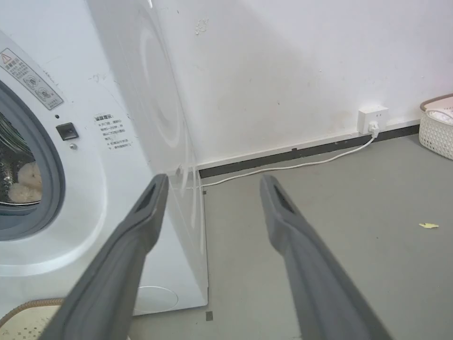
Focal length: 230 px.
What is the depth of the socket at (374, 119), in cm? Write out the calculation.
Physical span ≈ 10.8 cm
Edges: (357, 119), (387, 119)
Span in the image = 387 − 357 = 30 px
Depth = focal length × physical span / span in the image = 230 × 10.8 / 30 = 82.8 cm
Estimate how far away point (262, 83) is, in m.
0.792
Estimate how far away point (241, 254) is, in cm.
65.0
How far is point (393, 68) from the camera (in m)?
0.777
